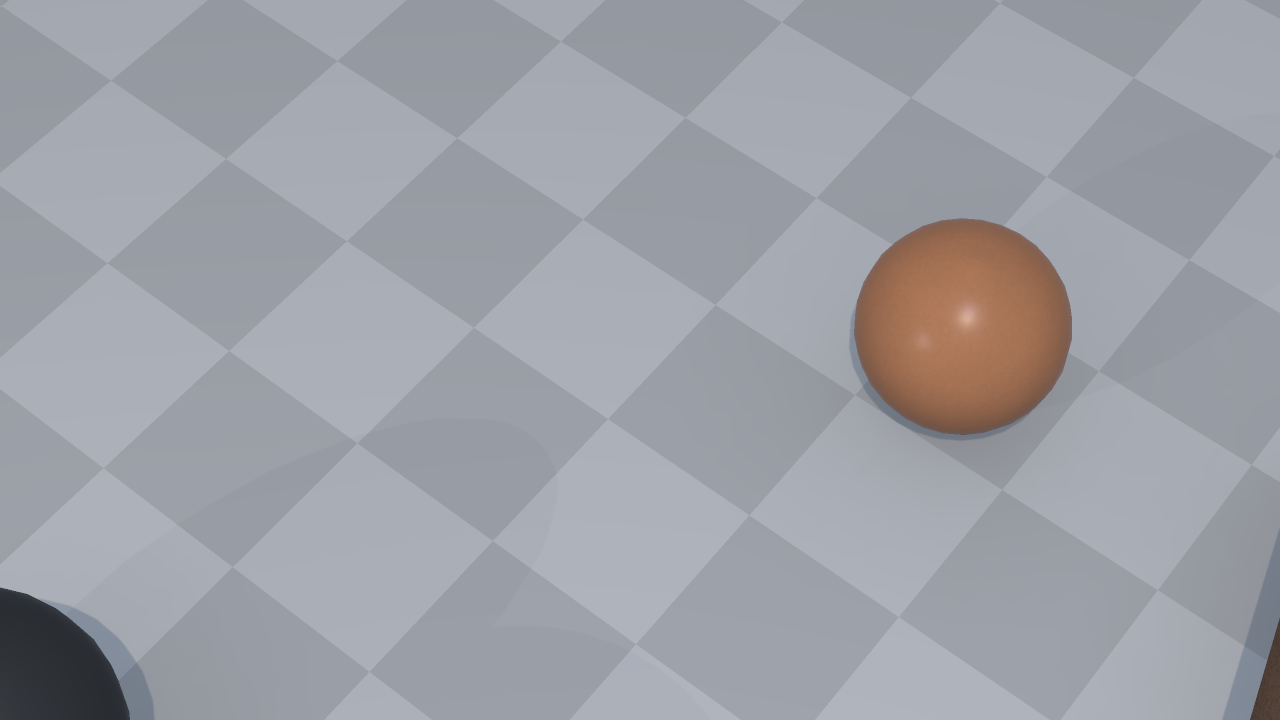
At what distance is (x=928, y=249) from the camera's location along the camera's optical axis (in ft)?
1.420

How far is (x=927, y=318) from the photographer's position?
0.427 metres

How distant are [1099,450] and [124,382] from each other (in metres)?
0.200

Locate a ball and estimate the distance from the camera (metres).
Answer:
(963, 326), 0.425 metres

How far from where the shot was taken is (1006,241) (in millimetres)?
434

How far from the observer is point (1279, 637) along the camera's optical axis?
0.421 metres

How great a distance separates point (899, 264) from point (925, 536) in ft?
0.179

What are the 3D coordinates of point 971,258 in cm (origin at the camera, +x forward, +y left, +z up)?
(42.9, -6.3, 1.9)

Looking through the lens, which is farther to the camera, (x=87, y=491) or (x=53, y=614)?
(x=87, y=491)

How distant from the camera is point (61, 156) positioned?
1.631ft

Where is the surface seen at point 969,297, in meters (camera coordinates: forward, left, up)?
(0.425, -0.062, 0.012)

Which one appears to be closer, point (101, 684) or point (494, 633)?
point (101, 684)

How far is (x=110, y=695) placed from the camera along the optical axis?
0.386 m

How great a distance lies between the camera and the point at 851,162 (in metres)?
0.496

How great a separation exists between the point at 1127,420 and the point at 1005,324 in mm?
49

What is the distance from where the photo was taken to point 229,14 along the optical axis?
1.705 feet

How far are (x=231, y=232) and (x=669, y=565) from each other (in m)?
0.124
